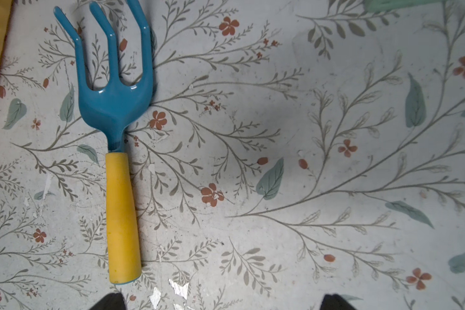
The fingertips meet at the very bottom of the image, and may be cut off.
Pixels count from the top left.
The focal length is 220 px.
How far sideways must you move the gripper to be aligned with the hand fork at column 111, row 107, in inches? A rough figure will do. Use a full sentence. The lateral offset of the hand fork at column 111, row 107 from the gripper fingertips is 4 in to the left.
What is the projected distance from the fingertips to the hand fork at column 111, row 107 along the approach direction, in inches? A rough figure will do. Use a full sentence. The forward offset of the hand fork at column 111, row 107 from the gripper's fingertips along the gripper's axis is 5 in.
